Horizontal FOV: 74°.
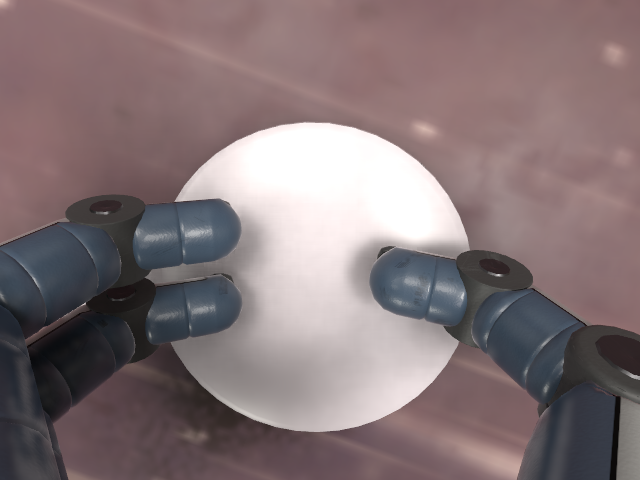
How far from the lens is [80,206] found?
9.3 cm

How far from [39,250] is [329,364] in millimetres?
85

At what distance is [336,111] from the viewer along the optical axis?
0.123 meters

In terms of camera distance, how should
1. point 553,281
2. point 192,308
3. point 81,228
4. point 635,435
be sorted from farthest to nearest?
point 553,281 > point 192,308 > point 81,228 > point 635,435

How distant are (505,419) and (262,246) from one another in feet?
0.315

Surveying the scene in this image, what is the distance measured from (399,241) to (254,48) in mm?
70

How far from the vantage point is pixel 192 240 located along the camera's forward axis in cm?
9.7

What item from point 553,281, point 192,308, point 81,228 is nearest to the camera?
point 81,228

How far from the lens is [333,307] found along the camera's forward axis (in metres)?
0.128

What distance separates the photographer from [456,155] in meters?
0.124

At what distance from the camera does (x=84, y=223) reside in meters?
0.087

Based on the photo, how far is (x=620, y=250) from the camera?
126mm

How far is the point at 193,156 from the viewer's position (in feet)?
0.416

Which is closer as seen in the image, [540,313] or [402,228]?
[540,313]

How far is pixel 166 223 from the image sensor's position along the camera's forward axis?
95 mm

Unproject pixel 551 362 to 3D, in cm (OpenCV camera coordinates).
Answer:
(4.5, 2.4, 8.3)

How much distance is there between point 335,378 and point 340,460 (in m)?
0.032

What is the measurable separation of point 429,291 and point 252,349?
0.059 metres

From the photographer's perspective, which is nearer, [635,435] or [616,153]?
[635,435]

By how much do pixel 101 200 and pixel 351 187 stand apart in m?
0.065

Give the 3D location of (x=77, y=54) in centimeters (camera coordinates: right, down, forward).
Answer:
(-7.1, -5.4, 12.3)

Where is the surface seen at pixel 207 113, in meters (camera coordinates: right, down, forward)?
(-0.033, -0.037, 0.125)
